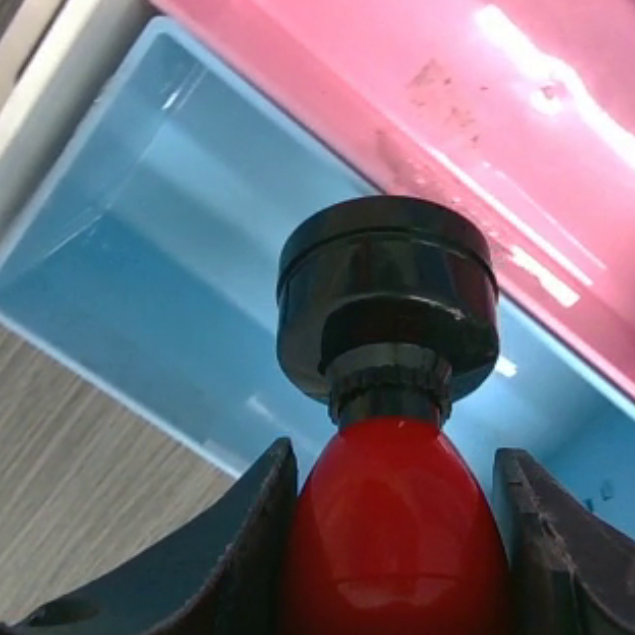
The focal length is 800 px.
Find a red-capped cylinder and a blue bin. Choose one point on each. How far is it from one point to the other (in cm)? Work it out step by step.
Red-capped cylinder: at (393, 599), depth ≈ 10.2 cm
Blue bin: at (137, 267), depth ≈ 22.1 cm
Difference across the image ≈ 9.3 cm
Depth difference = 22.1 − 10.2 = 11.9 cm
Straight-line distance = √(difference across the image² + depth difference²) = √(9.3² + 11.9²) = 15.1 cm
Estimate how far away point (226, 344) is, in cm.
22.6
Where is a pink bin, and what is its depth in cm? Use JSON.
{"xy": [526, 43], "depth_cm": 21.2}
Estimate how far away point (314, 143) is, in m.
0.152
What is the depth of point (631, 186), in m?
0.229
